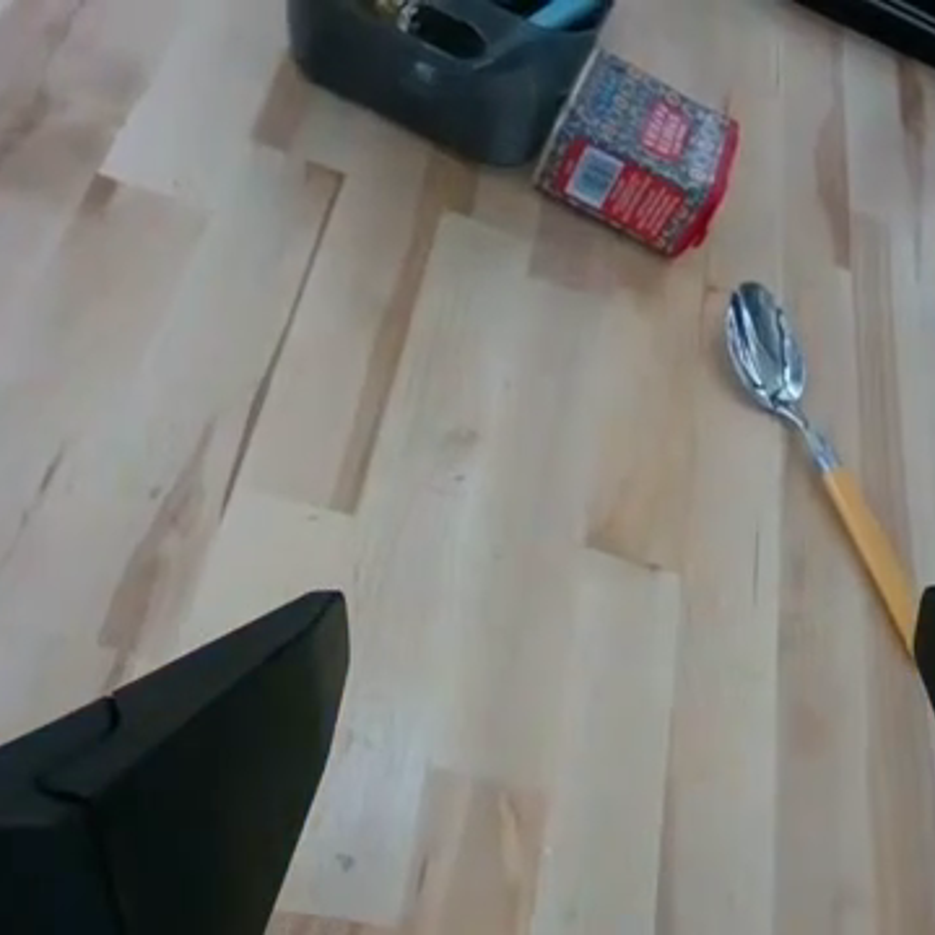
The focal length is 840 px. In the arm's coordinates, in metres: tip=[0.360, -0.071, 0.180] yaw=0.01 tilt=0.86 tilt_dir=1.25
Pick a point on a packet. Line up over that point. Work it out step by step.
Packet: pixel (635, 151)
Spot straight below the gripper: (385, 778)
Error right in the image ≈ 0.079 m
Error up in the image ≈ 0.261 m
Image right, in the arm's axes = (cos(yaw), sin(yaw)) = (cos(0.01), sin(0.01)) = (1.000, 0.010)
Image up, in the arm's axes = (-sin(yaw), cos(yaw)) = (-0.010, 1.000)
Move = error right * image right + error up * image up = 0.079 * (1.000, 0.010) + 0.261 * (-0.010, 1.000) = (0.076, 0.262) m
Target = tip + move = (0.360, -0.071) + (0.076, 0.262) = (0.436, 0.191) m
Length of the move = sqrt(0.076^2 + 0.262^2) = 0.273 m
Lined up before moving (within 0.02 m)? 0.273 >= 0.02, so no
